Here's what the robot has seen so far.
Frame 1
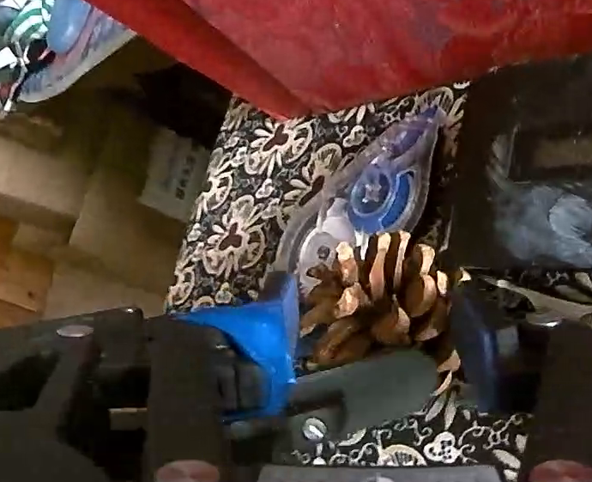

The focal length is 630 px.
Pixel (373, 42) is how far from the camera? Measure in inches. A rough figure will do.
About 8 inches

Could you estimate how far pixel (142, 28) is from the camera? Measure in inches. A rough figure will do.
About 9 inches

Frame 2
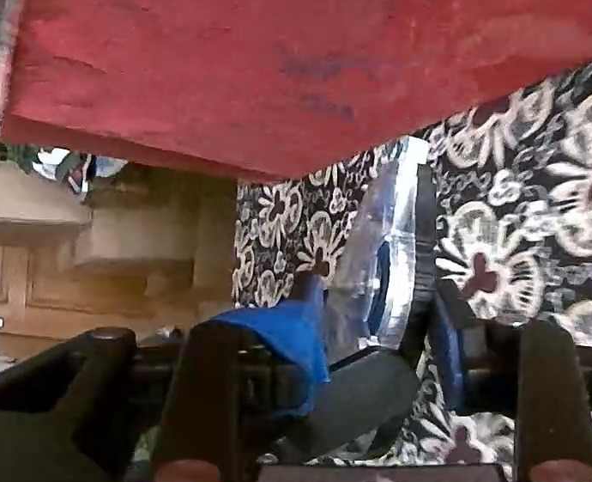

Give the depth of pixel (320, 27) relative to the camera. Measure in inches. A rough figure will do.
About 5 inches

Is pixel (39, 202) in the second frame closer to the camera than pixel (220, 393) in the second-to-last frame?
Nope

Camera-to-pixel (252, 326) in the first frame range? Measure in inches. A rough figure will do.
About 4 inches

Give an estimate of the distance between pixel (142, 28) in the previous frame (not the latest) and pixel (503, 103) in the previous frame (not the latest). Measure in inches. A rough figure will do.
About 6 inches

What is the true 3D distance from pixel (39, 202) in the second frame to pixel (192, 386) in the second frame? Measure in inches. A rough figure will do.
About 45 inches

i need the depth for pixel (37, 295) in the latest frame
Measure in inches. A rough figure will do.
About 93 inches

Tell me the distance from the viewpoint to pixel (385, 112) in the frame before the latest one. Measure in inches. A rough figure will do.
About 10 inches

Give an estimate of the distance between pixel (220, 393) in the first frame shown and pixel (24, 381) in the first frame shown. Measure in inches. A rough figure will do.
About 1 inch

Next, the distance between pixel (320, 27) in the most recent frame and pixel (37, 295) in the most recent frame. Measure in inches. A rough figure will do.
About 97 inches

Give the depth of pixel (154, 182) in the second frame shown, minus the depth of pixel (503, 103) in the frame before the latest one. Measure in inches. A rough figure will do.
42 inches

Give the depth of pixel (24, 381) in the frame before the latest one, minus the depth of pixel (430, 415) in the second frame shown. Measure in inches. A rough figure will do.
-4 inches

